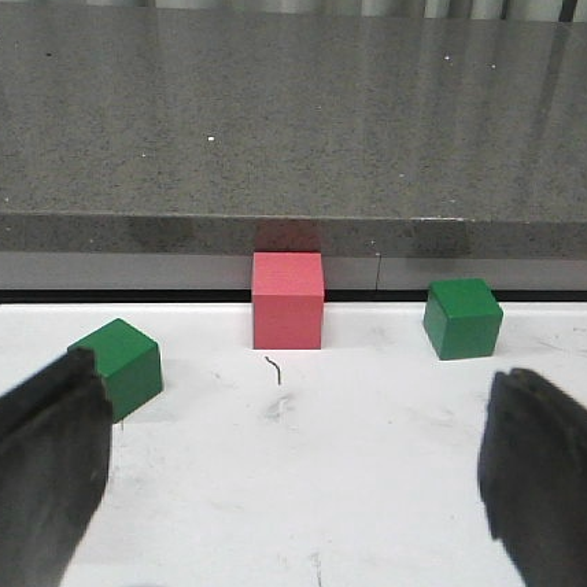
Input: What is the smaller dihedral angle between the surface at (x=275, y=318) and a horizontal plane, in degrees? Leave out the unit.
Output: 89
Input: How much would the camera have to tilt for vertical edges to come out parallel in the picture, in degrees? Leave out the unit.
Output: 38
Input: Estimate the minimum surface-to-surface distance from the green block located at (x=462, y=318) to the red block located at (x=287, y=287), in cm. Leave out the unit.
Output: 9
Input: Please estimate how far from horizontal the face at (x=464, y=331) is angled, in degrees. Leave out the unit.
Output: 89
